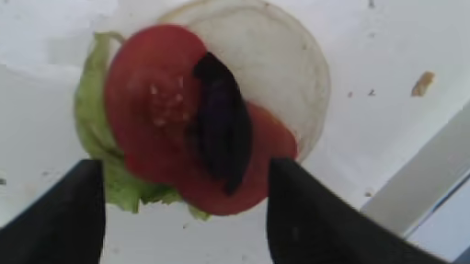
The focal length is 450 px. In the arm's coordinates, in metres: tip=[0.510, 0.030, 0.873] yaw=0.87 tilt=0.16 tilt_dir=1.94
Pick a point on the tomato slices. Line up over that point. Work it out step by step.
Tomato slices: pixel (151, 104)
Spot straight below the gripper: (173, 123)
Offset right in the picture ≈ -0.009 m
Offset up in the picture ≈ 0.007 m
Picture right, in the arm's axes = (cos(yaw), sin(yaw)) = (cos(0.87), sin(0.87)) = (0.645, 0.764)
Picture up, in the arm's axes = (-sin(yaw), cos(yaw)) = (-0.764, 0.645)
Move = offset right × picture right + offset up × picture up = -0.009 × (0.645, 0.764) + 0.007 × (-0.764, 0.645) = (-0.011, -0.002) m
Target = tip + move = (0.510, 0.030) + (-0.011, -0.002) = (0.499, 0.028) m
Distance to move = √((-0.011)² + (-0.002)²) = 0.011 m
Lined up to begin with (within 0.02 m)? 0.011 < 0.02, so yes
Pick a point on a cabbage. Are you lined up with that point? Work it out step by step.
Cabbage: pixel (220, 122)
Spot straight below the gripper: (173, 123)
Offset right in the picture ≈ 0.017 m
Offset up in the picture ≈ 0.003 m
Picture right, in the arm's axes = (cos(yaw), sin(yaw)) = (cos(0.87), sin(0.87)) = (0.645, 0.764)
Picture up, in the arm's axes = (-sin(yaw), cos(yaw)) = (-0.764, 0.645)
Move = offset right × picture right + offset up × picture up = 0.017 × (0.645, 0.764) + 0.003 × (-0.764, 0.645) = (0.009, 0.015) m
Target = tip + move = (0.510, 0.030) + (0.009, 0.015) = (0.519, 0.045) m
Distance to move = √(0.009² + 0.015²) = 0.017 m
Lined up (within 0.02 m)? 0.017 < 0.02, so yes
